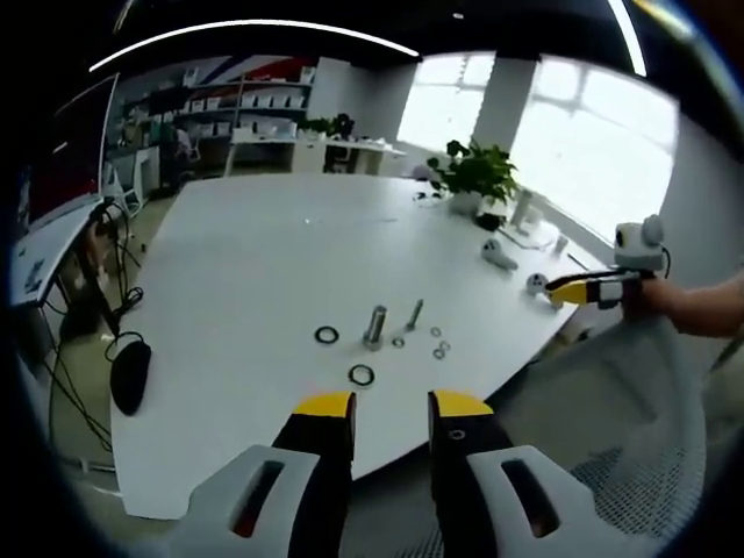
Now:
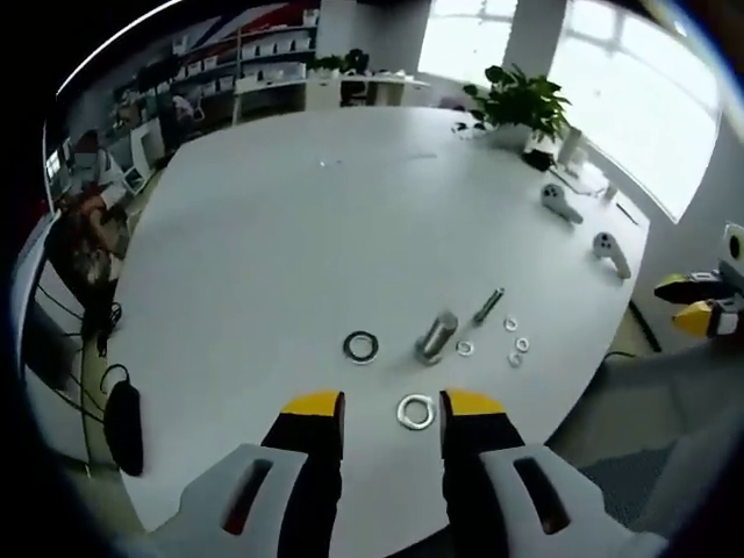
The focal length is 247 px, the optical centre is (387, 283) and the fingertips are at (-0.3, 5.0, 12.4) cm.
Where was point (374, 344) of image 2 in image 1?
[335, 334]
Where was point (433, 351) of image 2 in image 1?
[374, 338]
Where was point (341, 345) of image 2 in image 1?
[313, 334]
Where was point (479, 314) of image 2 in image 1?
[411, 321]
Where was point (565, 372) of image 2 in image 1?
[485, 368]
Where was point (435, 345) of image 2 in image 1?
[375, 333]
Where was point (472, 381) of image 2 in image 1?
[403, 363]
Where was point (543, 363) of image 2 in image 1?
[462, 359]
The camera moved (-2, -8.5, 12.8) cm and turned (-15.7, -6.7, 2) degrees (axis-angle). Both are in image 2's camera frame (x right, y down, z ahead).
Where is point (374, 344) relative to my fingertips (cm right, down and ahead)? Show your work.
Same point in image 1: (335, 334)
Lens distortion: small
Corrected for the turn = (335, 334) rotated by (15.7, 6.7, -2) degrees = (366, 266)
Shift in y = 266 - 344 = -78 px
Pixels from centre = 266 - 283 = -17 px
Depth = (focal length * move down - pixels from centre * move ahead) / shift = (247 * (-8.5) - (-17) * 12.8) / (-78) = (-2099.5 - (-217.6)) / (-78) = -1881.9 / (-78) = 24.1 cm
Right of the camera = (x - centre x) * depth / focal length = (374 - 387) * 24.1 / 247 = -1.3 cm
Down from the camera = (y - centre y) * depth / focal length = (344 - 283) * 24.1 / 247 = 6.0 cm
From the fingertips = (right, down, depth) - fingertips = (-1.3, 6.0, 24.1) - (-0.3, 5.0, 12.4) = (-1.0, 1.0, 11.7) cm
Would the fingertips close on that exact spot? no
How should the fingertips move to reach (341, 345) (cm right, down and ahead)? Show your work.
Same point in image 1: (313, 334)
Lens distortion: small
Corrected for the turn = (313, 334) rotated by (15.7, 6.7, -2) degrees = (345, 267)
Shift in y = 267 - 345 = -78 px
Pixels from centre = 267 - 283 = -16 px
Depth = (focal length * move down - pixels from centre * move ahead) / shift = (247 * (-8.5) - (-16) * 12.8) / (-78) = (-2099.5 - (-204.8)) / (-78) = -1894.7 / (-78) = 24.3 cm
Right of the camera: about -4.7 cm
Down from the camera: about 6.3 cm
From the fingertips = (right, down, depth) - fingertips = (-4.7, 6.3, 24.3) - (-0.3, 5.0, 12.4) = (-4.4, 1.3, 11.9) cm
Would the fingertips close on that exact spot? no
